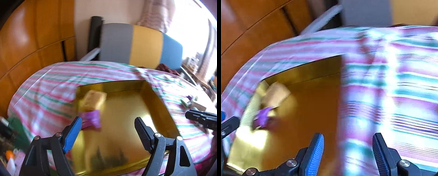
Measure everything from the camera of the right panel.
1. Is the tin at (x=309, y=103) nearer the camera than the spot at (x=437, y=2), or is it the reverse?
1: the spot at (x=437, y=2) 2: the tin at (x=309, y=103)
2: the tin at (x=309, y=103)
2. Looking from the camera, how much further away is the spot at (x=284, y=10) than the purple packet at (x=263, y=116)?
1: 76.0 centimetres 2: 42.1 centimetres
1: 76.0 centimetres
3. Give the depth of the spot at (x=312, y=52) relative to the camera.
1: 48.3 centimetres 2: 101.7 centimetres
1: 48.3 centimetres
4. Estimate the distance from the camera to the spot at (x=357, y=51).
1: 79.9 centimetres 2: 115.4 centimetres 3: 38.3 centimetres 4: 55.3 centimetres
3: 38.3 centimetres
